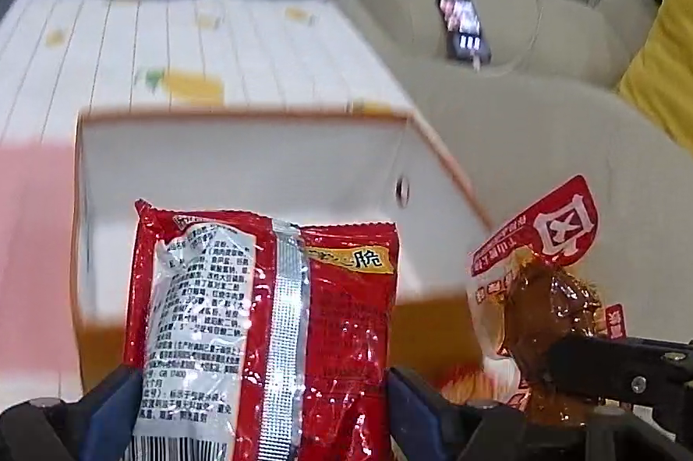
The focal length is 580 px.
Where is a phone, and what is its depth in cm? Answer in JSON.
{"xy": [467, 44], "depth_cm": 94.4}
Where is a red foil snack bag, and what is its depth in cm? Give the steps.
Pixel: (255, 318)
Opposite edges: (141, 368), (382, 386)
Apparent size = sqrt((382 - 141)^2 + (386 - 368)^2) = 242 px
Actual size: about 6.1 cm
Distance from the camera = focal length * actual size / apparent size = 580 * 6.1 / 242 = 14.6 cm
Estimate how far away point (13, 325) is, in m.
0.418
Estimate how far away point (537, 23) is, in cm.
103.5
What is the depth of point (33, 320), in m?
0.426
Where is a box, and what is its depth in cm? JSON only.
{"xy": [298, 167], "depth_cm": 52.6}
